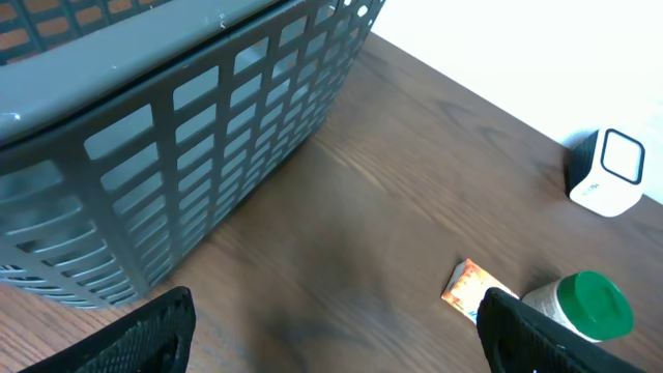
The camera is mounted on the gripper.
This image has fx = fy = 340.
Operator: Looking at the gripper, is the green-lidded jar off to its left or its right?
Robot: right
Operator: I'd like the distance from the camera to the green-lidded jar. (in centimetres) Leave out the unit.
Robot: 33.2
